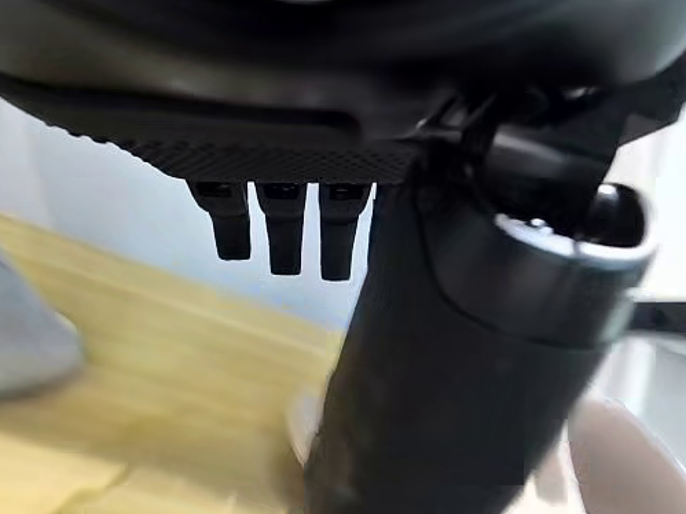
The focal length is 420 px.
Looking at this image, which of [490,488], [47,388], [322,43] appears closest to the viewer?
[322,43]

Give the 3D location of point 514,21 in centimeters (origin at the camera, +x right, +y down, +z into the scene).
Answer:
(1.8, -2.5, 4.6)

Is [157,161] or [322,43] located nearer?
[322,43]

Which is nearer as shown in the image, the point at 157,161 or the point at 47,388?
the point at 157,161

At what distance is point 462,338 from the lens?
0.201 feet

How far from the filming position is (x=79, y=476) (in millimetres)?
157

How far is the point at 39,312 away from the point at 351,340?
0.611 feet

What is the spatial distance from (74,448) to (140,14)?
0.187 metres

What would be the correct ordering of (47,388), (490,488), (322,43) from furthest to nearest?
(47,388)
(490,488)
(322,43)

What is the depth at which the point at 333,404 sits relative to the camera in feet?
0.270

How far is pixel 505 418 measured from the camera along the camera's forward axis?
6.6 centimetres

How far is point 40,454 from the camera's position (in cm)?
15.9

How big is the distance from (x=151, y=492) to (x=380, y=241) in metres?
0.162

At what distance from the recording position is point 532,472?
0.236ft

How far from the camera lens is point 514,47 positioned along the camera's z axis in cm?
4.8

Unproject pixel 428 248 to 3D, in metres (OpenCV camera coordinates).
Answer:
(0.012, -0.001, 0.061)

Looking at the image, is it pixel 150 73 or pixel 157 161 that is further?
pixel 157 161

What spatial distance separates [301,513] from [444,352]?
0.206ft

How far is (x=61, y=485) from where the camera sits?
151 millimetres

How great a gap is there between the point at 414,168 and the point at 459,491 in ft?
0.184

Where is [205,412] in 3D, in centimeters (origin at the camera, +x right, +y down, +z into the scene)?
(-7.8, 8.8, 23.3)

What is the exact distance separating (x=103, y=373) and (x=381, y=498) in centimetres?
20.2

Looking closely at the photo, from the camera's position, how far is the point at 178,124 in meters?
0.060
